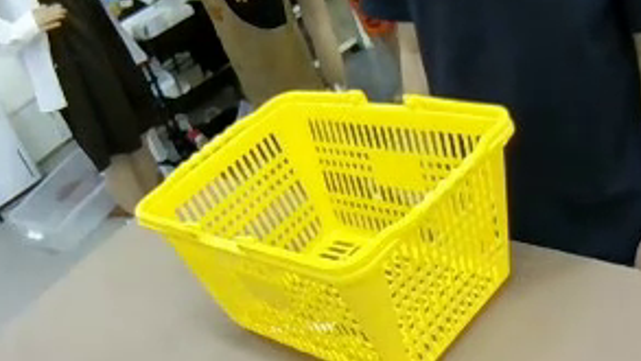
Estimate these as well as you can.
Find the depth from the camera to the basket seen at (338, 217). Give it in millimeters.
995 mm
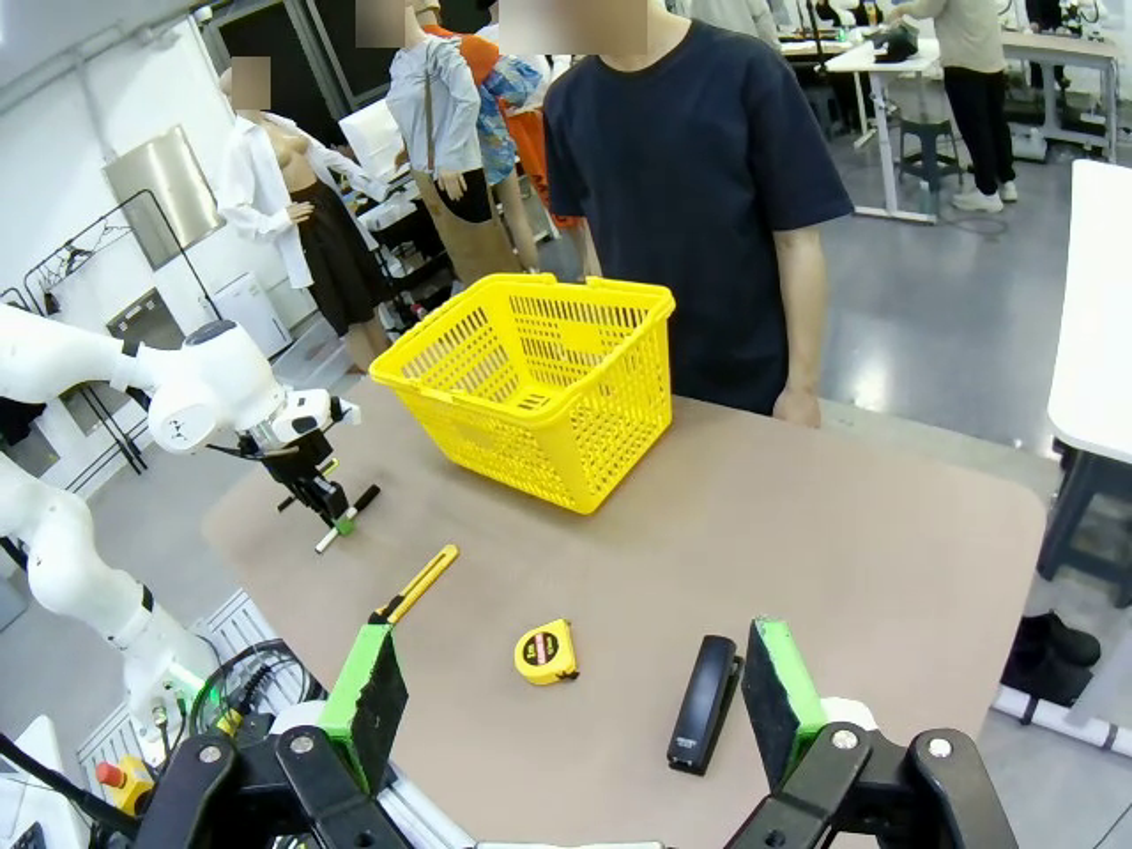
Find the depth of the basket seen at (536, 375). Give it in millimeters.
994 mm
